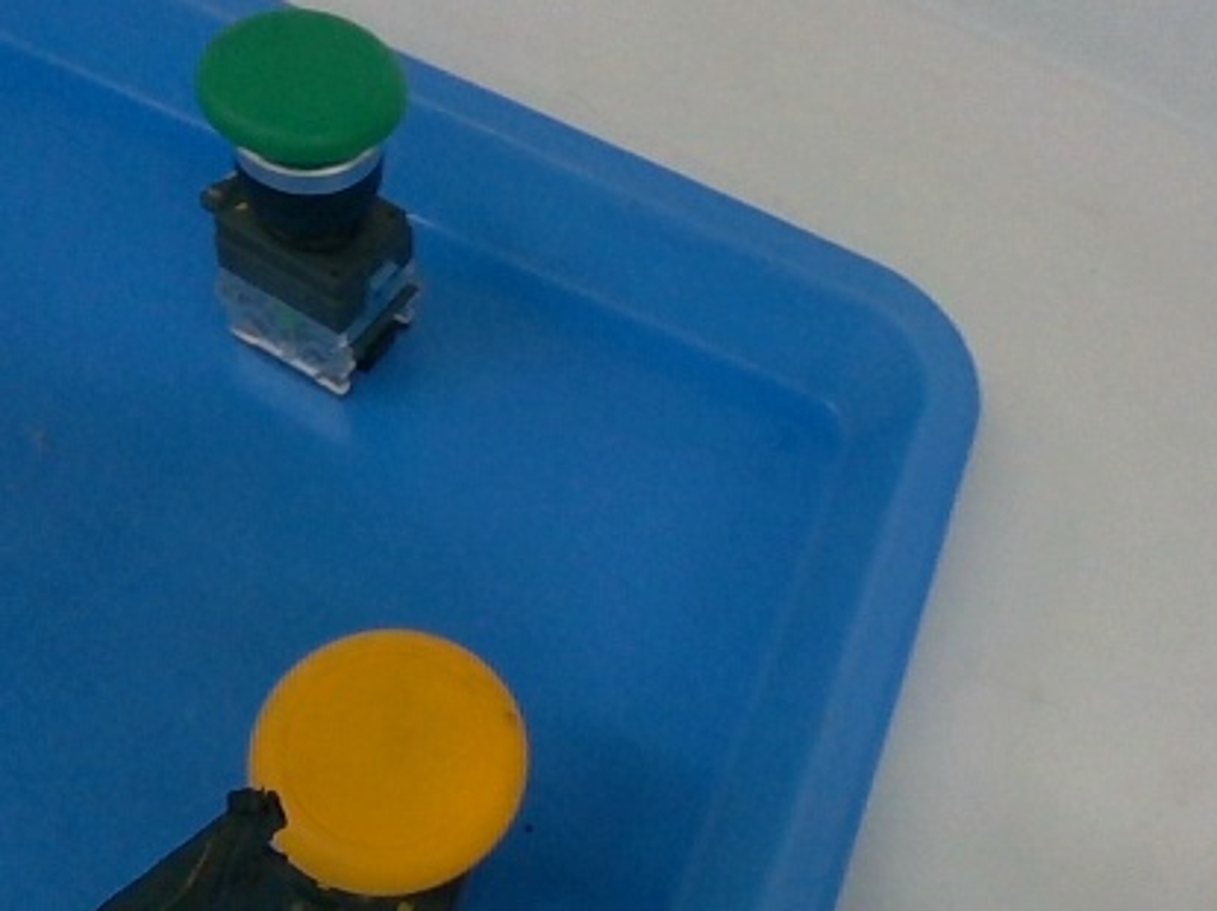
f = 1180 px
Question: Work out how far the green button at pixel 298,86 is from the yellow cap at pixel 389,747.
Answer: The real-world distance between the green button at pixel 298,86 and the yellow cap at pixel 389,747 is approximately 0.127 m.

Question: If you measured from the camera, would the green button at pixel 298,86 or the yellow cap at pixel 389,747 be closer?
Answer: Of the green button at pixel 298,86 and the yellow cap at pixel 389,747, nearest the camera position is the yellow cap.

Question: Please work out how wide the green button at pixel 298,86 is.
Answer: The real-world width of the green button at pixel 298,86 is close to 0.036 m.

